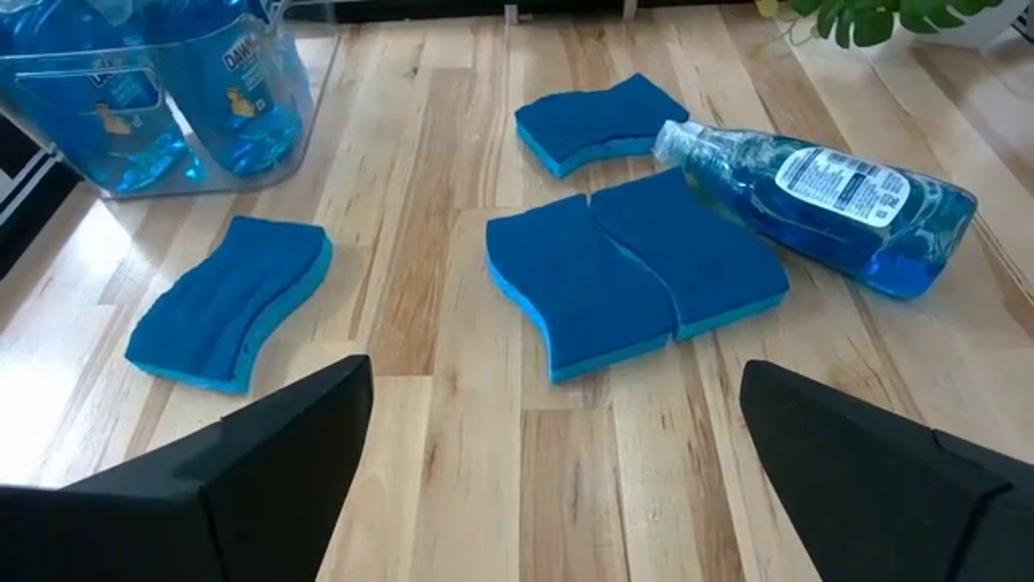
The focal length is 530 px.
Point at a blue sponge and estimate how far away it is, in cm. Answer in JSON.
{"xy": [205, 325], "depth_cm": 27.2}
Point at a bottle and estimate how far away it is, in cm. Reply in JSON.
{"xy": [870, 217], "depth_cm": 25.7}
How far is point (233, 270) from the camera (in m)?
0.29
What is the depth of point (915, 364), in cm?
25.3
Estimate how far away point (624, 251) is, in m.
0.29
